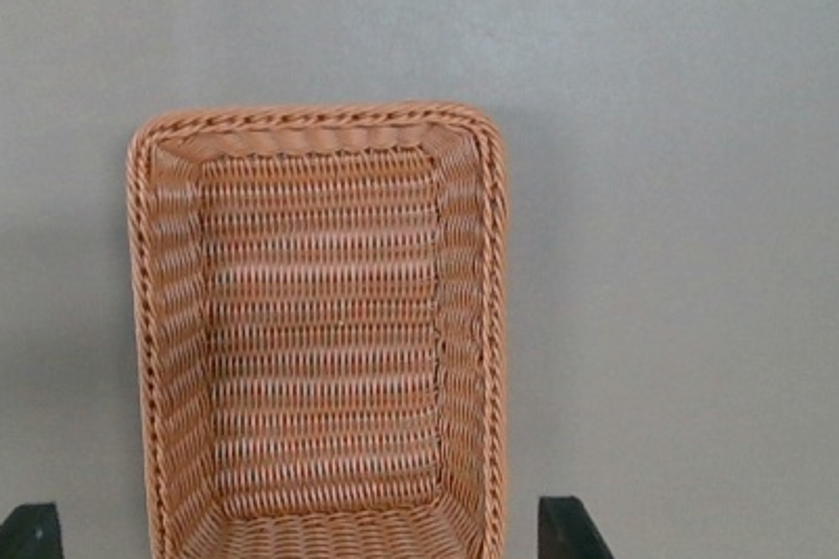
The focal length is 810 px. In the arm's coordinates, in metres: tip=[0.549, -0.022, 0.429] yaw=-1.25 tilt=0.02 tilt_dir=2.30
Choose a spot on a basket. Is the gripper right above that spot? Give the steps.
Basket: at (319, 246)
Spot straight below the gripper: (345, 230)
Error right in the picture ≈ -0.019 m
Error up in the picture ≈ -0.010 m
Picture right, in the arm's axes = (cos(yaw), sin(yaw)) = (cos(-1.25), sin(-1.25)) = (0.315, -0.949)
Picture up, in the arm's axes = (-sin(yaw), cos(yaw)) = (0.949, 0.315)
Move = error right * picture right + error up * picture up = -0.019 * (0.315, -0.949) + (-0.010) * (0.949, 0.315) = (-0.015, 0.015) m
Goal = tip + move = (0.549, -0.022) + (-0.015, 0.015) = (0.534, -0.007) m
Distance to move = sqrt((-0.015)^2 + 0.015^2) = 0.021 m
Lined up (within 0.02 m)? 0.021 >= 0.02, so no
